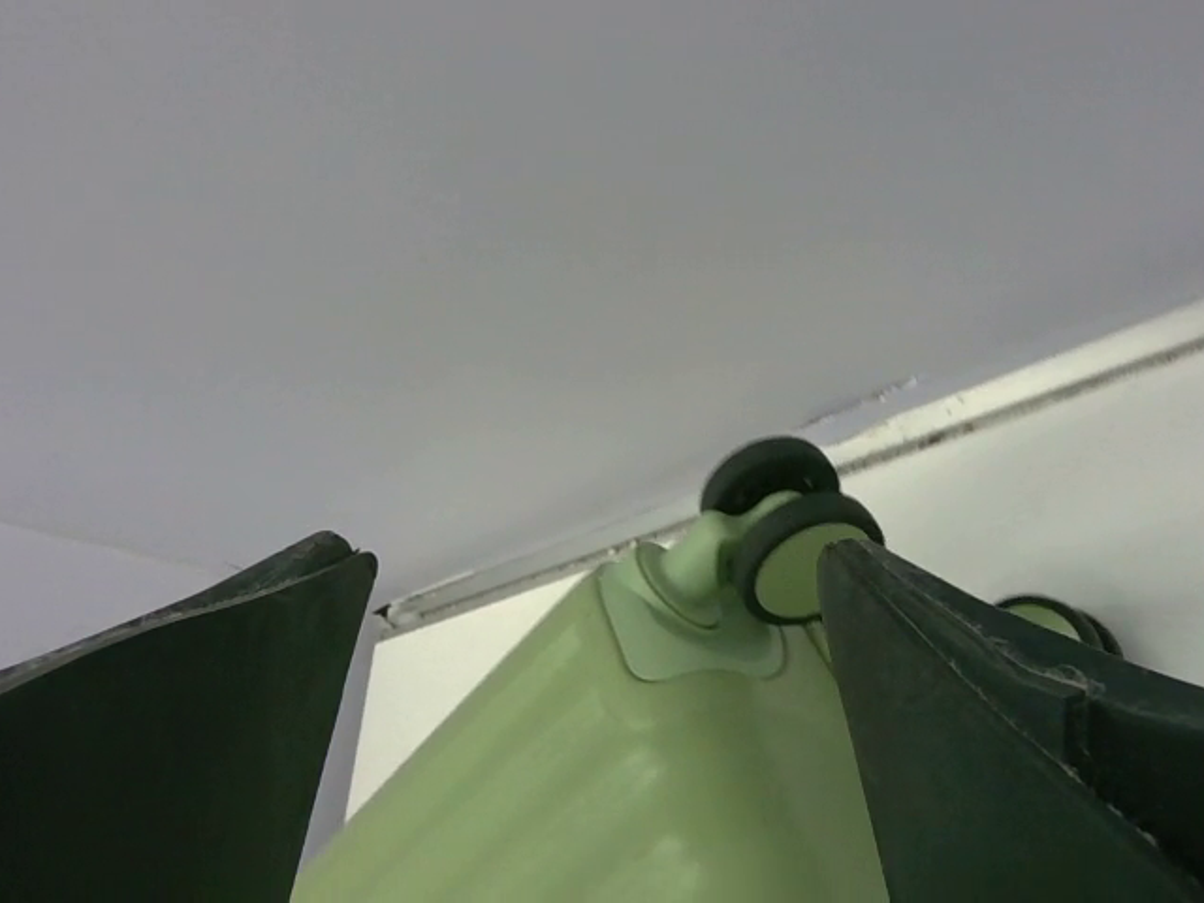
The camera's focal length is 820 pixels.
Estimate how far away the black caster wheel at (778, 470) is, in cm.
29.1
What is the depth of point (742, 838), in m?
0.219
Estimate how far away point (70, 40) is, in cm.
32.0
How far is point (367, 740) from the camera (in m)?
0.883
